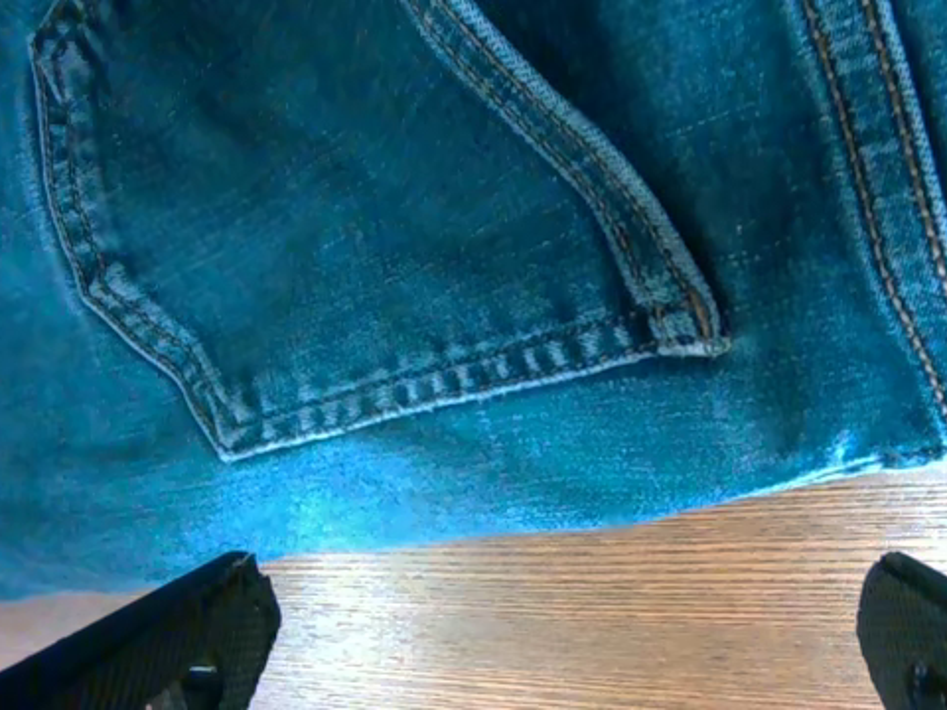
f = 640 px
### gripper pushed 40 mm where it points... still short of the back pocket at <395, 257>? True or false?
True.

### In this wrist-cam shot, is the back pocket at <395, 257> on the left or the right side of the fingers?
Left.

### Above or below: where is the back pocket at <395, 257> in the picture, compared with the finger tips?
Above.

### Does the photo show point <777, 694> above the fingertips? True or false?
False.

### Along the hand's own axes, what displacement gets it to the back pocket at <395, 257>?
Left 41 mm, then up 28 mm, then forward 79 mm.

